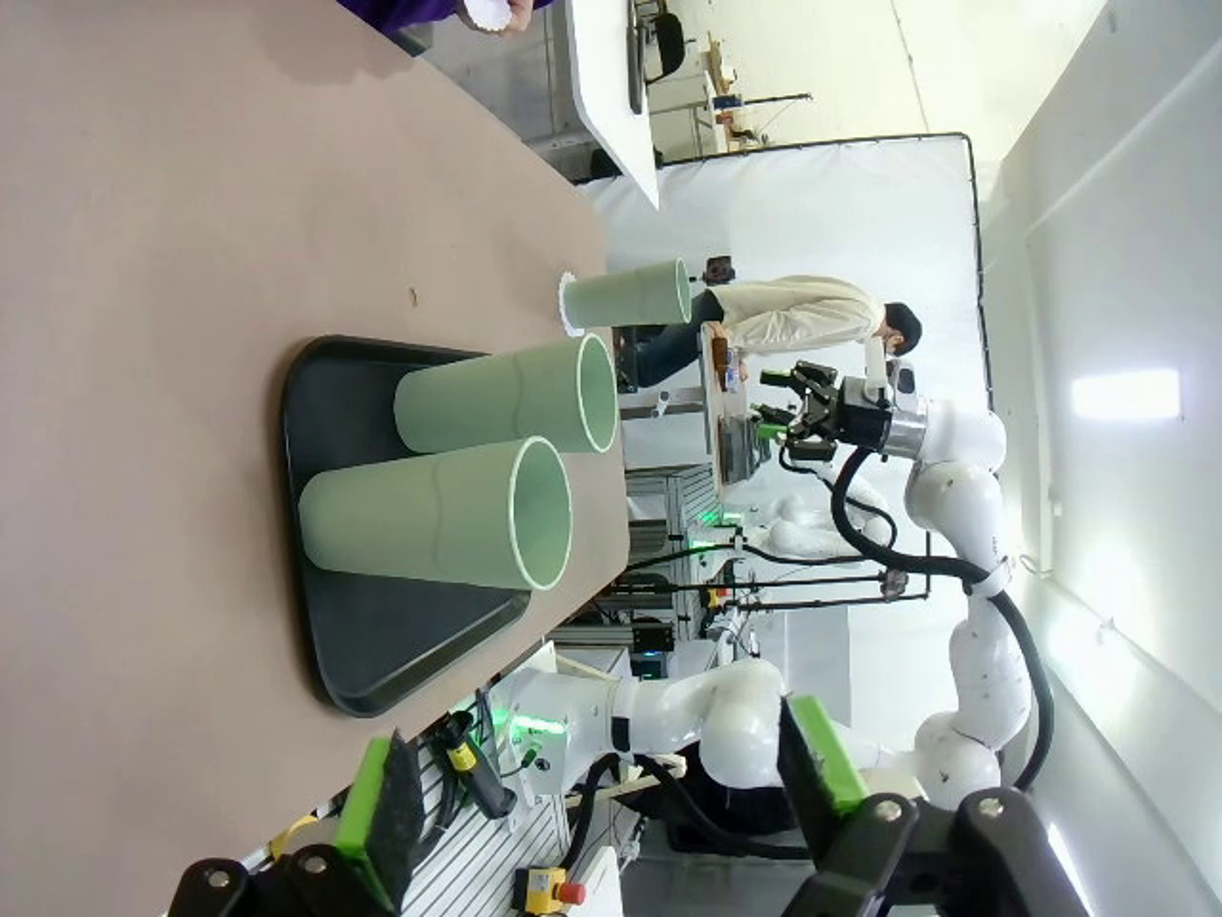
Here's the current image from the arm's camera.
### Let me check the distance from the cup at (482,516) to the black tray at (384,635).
About 21.2 cm.

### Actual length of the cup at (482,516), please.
I make the cup at (482,516) about 17.0 cm.

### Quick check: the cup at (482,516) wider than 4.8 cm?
Yes

